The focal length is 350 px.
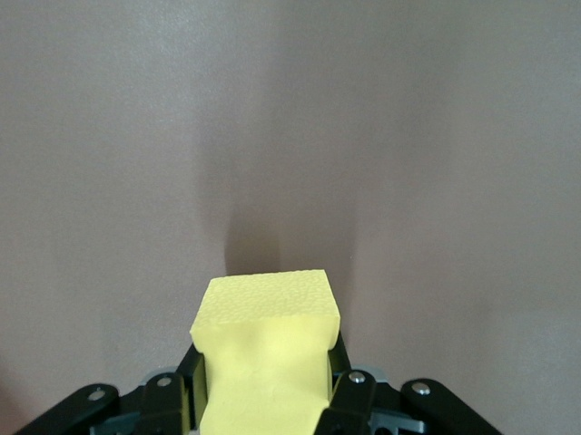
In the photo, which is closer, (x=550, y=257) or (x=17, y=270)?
(x=17, y=270)

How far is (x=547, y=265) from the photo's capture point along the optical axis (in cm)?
22.6

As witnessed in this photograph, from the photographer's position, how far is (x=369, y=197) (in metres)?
0.209

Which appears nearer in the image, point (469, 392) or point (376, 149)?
point (376, 149)

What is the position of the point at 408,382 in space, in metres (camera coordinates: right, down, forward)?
(0.037, 0.052, 0.111)

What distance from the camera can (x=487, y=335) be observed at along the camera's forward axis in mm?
230

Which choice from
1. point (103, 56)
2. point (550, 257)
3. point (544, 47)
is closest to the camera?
point (103, 56)

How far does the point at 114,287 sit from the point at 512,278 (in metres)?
0.246

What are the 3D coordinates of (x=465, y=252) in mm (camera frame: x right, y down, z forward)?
(108, 21, 219)

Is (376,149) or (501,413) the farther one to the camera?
(501,413)

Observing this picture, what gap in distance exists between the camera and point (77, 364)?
0.682ft

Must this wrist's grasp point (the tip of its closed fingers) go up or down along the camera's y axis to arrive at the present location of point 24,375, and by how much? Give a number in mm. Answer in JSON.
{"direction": "down", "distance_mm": 33}

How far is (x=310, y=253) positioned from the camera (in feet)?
0.691

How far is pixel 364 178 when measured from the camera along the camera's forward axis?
0.207 meters

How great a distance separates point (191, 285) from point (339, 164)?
4.41 inches

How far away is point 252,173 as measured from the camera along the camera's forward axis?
200mm

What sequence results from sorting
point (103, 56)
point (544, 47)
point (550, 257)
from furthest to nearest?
point (550, 257) → point (544, 47) → point (103, 56)

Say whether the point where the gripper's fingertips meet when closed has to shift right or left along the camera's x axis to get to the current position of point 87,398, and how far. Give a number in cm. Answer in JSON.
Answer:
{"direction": "left", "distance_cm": 5.0}

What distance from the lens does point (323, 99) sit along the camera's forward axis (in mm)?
198

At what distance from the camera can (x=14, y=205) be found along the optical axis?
0.623 ft

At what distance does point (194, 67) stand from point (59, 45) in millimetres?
70

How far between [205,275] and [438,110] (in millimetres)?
167

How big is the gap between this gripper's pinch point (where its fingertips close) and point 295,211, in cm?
7.8

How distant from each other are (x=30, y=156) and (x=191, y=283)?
11.0cm

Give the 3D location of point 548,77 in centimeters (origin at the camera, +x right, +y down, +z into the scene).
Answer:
(15.3, -8.5, 20.8)

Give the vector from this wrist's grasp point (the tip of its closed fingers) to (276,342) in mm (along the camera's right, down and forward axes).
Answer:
(5, -14, -33)

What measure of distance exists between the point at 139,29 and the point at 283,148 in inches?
3.87
